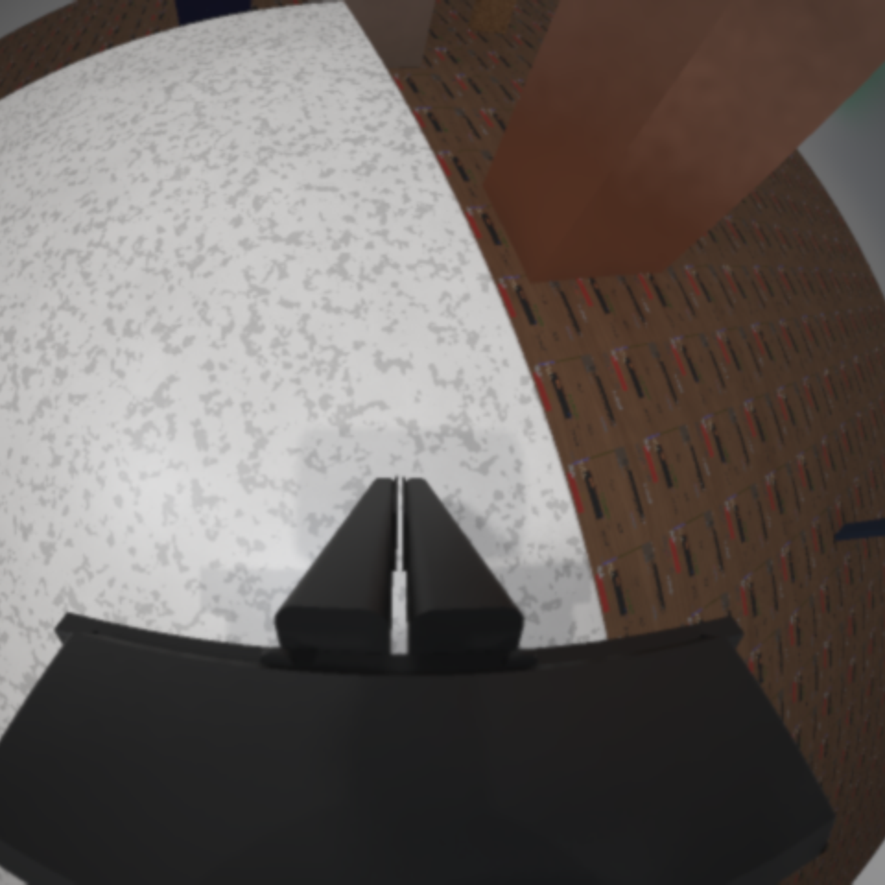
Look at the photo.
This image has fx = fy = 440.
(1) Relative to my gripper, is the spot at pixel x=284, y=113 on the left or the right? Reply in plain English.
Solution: Relative to my fingers, the spot at pixel x=284, y=113 is on my left.
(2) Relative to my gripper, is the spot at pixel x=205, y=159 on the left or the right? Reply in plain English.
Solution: Relative to my fingers, the spot at pixel x=205, y=159 is on my left.
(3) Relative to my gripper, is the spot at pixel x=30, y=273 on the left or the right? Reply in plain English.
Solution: Relative to my fingers, the spot at pixel x=30, y=273 is on my left.
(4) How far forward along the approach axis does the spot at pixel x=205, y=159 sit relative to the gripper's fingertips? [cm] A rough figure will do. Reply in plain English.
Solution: Depth-wise, along the approach, the spot at pixel x=205, y=159 lies in front of the fingers by 10cm.
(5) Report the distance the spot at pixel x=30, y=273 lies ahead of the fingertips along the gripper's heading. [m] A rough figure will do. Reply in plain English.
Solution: Depth-wise, along the approach, the spot at pixel x=30, y=273 lies in front of the fingers by 0.06m.
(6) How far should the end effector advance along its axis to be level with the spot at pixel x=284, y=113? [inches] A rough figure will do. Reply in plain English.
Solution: For the fingertips to be even with the spot at pixel x=284, y=113, the arm must advance 5in.
